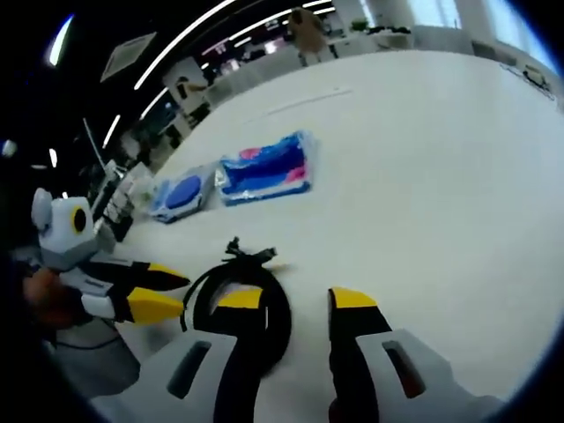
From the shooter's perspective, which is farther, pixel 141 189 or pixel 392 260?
pixel 141 189

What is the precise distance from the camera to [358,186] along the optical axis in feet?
0.570

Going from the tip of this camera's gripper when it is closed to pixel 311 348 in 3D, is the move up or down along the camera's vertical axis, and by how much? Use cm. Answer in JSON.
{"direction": "down", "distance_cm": 4.2}

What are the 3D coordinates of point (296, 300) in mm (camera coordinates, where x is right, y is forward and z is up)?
(4, 130, -71)

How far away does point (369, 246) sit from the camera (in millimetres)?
133

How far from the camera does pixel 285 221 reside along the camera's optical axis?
0.600 ft

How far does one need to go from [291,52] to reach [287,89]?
55.2cm

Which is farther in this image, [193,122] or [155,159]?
[155,159]

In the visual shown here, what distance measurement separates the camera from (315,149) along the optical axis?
240 mm

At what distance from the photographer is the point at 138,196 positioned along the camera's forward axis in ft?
1.037

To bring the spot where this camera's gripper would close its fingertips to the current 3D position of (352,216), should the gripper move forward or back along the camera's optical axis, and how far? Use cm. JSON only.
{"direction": "forward", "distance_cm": 2.9}

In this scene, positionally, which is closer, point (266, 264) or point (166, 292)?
point (266, 264)

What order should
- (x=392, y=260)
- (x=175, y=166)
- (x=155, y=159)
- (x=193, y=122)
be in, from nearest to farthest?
(x=392, y=260) < (x=175, y=166) < (x=193, y=122) < (x=155, y=159)

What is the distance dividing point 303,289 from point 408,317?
3.20 inches

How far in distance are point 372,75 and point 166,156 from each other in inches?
186.81

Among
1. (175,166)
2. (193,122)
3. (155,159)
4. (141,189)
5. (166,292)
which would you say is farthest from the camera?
(155,159)

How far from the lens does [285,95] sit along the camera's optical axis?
48.2 centimetres

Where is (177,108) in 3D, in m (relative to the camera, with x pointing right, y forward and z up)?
(-2.601, 3.262, 2.249)

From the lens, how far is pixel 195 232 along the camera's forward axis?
236 millimetres

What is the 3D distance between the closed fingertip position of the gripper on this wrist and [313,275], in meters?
0.012

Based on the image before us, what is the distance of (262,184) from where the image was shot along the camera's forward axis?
0.757 ft

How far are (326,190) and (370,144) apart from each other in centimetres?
8.6

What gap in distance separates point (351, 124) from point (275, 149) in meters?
0.122

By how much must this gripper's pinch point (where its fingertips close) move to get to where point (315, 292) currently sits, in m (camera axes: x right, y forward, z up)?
(0.007, 0.000, -0.008)

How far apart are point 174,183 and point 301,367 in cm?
41.7

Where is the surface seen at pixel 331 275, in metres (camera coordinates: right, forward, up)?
(0.030, 0.132, -0.051)

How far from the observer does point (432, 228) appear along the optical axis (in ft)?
0.382
